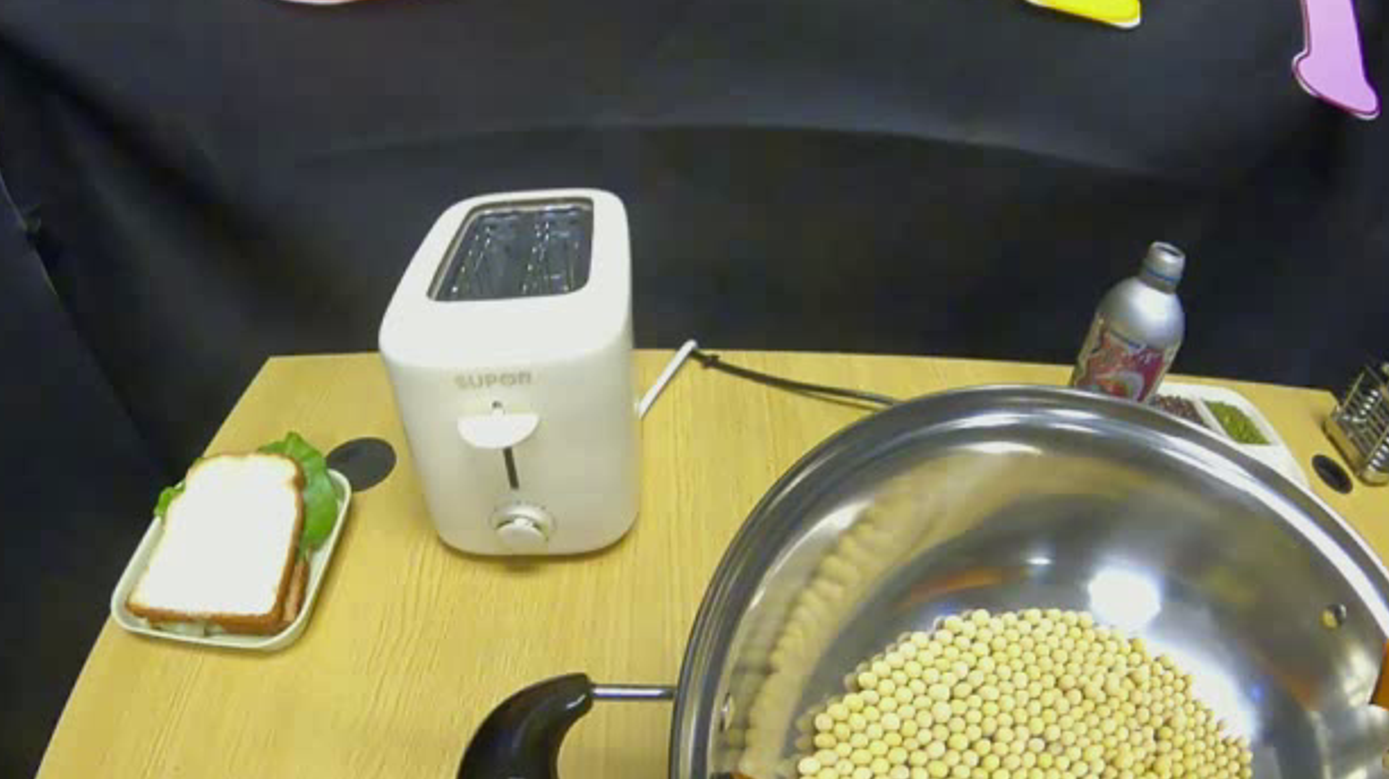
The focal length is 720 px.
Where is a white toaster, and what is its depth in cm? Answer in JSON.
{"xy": [504, 331], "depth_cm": 31.2}
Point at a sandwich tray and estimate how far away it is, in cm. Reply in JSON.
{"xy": [162, 630], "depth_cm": 34.6}
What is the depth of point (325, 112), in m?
0.48
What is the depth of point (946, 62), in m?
0.46
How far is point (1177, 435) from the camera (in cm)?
20.3
